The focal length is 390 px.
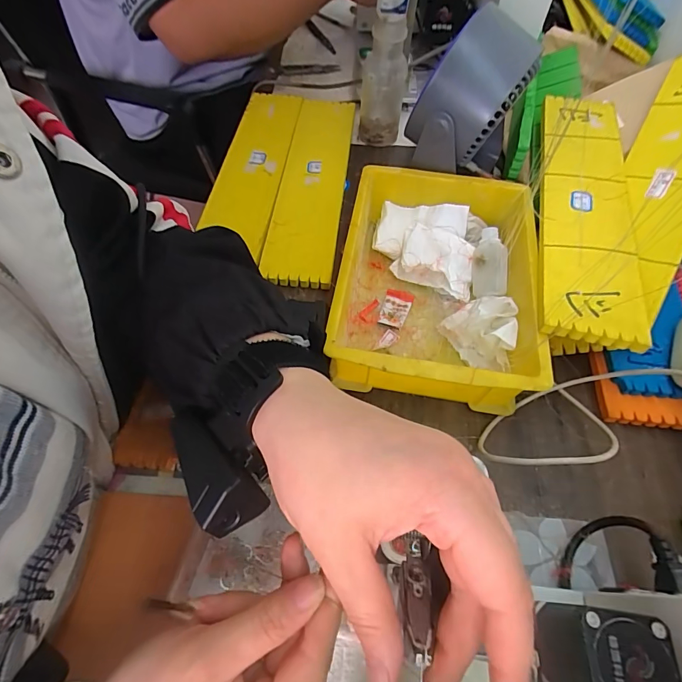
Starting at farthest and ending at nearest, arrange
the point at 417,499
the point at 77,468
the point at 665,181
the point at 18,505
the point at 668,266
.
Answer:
the point at 665,181 > the point at 668,266 > the point at 77,468 > the point at 18,505 > the point at 417,499

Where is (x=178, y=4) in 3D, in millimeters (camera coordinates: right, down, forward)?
(-208, -431, 505)

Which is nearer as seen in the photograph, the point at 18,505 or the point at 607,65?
the point at 18,505

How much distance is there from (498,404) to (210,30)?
62.4 cm

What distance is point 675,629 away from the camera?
19.5 centimetres

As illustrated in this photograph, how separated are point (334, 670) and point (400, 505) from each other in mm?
184

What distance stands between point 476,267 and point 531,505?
23.3 cm

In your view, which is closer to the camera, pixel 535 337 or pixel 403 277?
pixel 535 337

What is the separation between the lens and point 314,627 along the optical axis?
0.596 ft

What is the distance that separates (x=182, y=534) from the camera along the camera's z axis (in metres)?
0.31

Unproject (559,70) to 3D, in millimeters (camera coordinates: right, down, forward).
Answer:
(314, -389, 566)

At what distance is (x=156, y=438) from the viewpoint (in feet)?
1.09

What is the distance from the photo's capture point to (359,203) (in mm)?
393

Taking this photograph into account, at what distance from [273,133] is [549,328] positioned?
1.510 feet

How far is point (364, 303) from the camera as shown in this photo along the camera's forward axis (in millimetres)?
411

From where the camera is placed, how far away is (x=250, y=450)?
7.81 inches

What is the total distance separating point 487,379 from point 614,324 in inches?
4.46

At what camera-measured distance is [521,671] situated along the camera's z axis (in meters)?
0.13

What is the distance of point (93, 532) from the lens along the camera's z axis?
31.3cm

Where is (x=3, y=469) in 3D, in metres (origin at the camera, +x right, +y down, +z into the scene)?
(-0.154, 0.059, 0.180)

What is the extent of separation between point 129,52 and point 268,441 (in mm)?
870

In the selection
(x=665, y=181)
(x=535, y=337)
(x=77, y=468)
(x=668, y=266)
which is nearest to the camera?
(x=77, y=468)

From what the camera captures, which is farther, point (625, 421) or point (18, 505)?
point (625, 421)
